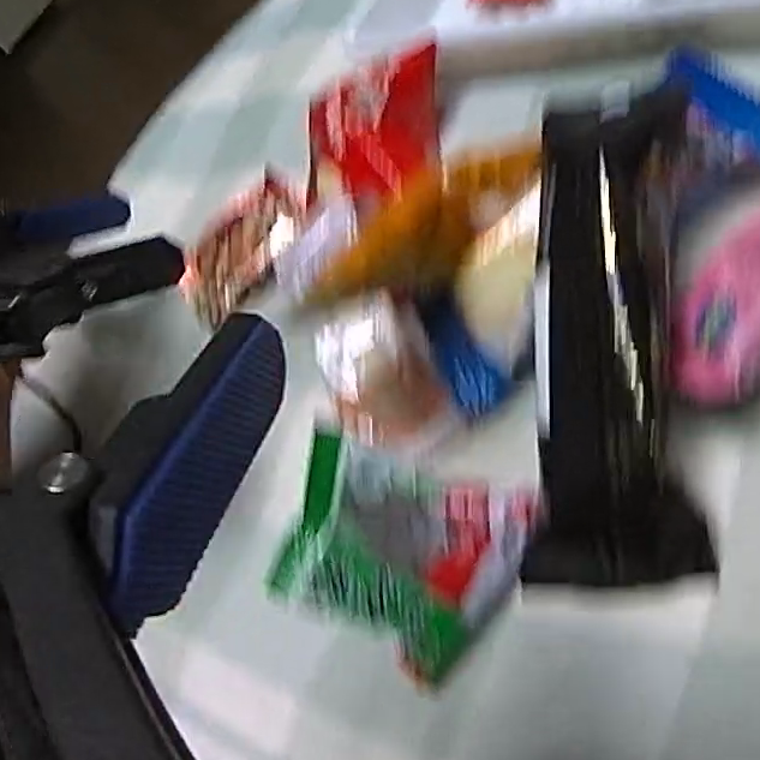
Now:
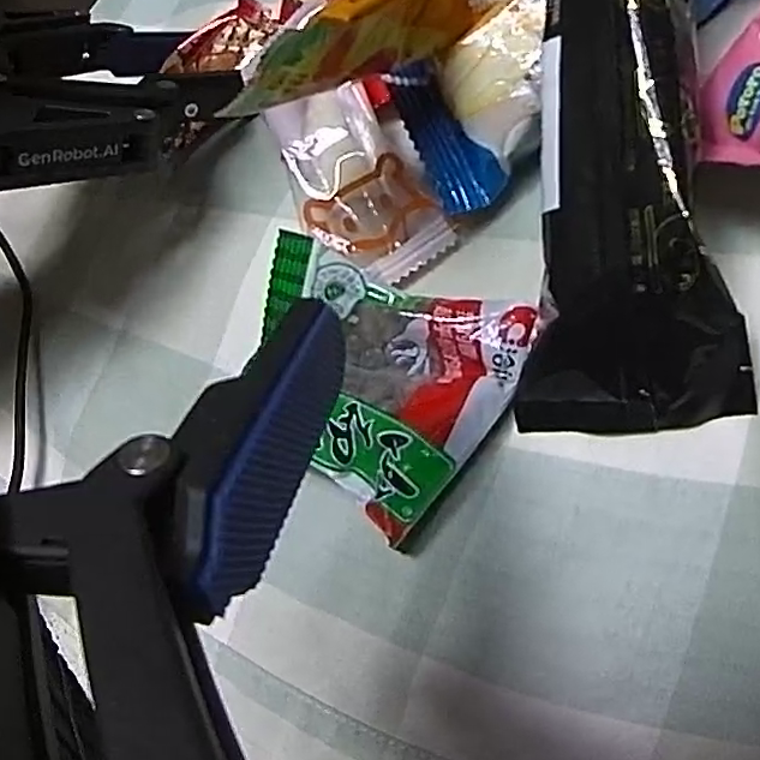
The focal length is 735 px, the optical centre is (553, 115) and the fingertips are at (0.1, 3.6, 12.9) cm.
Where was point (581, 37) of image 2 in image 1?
[567, 268]
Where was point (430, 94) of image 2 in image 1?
[442, 302]
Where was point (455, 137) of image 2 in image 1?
[464, 344]
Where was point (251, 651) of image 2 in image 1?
out of view
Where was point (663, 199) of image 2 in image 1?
[634, 416]
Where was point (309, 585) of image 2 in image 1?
[348, 715]
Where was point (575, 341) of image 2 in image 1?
[566, 520]
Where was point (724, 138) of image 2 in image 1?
[693, 355]
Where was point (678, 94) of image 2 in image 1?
[648, 322]
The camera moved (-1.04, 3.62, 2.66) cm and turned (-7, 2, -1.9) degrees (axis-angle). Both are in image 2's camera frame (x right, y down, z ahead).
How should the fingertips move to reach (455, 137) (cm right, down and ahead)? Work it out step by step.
In image 1: (464, 344)
Lens distortion: too large to triangulate
Depth ≈ 19.8 cm
Right of the camera = (x − centre x) × depth / focal length = (455 − 553) × 19.8 / 735 = -2.6 cm
Down from the camera = (y − centre y) × depth / focal length = (137 − 115) × 19.8 / 735 = 0.6 cm
Offset = (right, down, depth) − fingertips = (-2.6, 0.6, 19.8) − (0.1, 3.6, 12.9) = (-2.7, -3.0, 6.9) cm
Would closing now pinch that exact spot? no
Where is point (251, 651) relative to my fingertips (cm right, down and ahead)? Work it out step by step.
In image 1: out of view, so can't triangulate
Depth ≈ 13.0 cm
Right of the camera ≈ -7.2 cm
Down from the camera ≈ 12.8 cm
Offset = (right, down, depth) − fingertips = (-7.2, 12.8, 13.0) − (0.1, 3.6, 12.9) = (-7.3, 9.2, 0.1) cm
Would closing now pinch that exact spot? no
